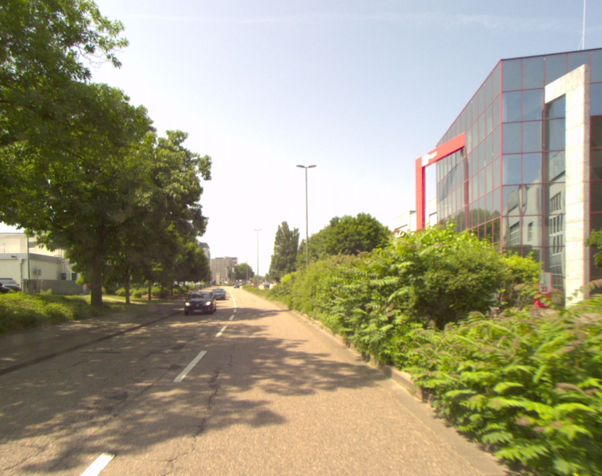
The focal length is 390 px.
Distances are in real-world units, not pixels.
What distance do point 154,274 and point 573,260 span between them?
30296 millimetres

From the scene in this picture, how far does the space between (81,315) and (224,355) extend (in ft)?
35.7

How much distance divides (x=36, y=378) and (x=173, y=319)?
13.1 metres

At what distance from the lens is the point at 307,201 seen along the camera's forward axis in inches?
1163

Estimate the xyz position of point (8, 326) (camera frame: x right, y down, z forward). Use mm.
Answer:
(-9333, 2767, 11255)

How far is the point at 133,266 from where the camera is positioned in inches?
1067

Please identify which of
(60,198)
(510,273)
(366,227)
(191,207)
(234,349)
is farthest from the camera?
(366,227)

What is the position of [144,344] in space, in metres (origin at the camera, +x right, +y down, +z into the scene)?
(-4.76, 3.20, 11.08)

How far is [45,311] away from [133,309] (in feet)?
32.5

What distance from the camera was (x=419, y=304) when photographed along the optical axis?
21.1ft

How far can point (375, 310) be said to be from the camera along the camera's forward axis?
7.33 meters

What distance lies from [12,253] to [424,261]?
4759cm

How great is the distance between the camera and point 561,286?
30.0 m

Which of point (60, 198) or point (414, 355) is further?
point (60, 198)

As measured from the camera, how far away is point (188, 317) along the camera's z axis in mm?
21195

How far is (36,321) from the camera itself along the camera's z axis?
12.8m

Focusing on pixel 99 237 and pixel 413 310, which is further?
pixel 99 237

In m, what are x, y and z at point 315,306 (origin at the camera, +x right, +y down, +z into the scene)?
(0.56, 3.01, 17.04)

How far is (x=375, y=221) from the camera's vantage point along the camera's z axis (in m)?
58.9

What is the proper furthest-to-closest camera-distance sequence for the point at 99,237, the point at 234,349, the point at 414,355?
the point at 99,237, the point at 234,349, the point at 414,355

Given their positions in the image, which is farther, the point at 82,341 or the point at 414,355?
the point at 82,341

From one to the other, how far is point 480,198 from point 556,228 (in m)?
6.32

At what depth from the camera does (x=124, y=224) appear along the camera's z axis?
22324 mm
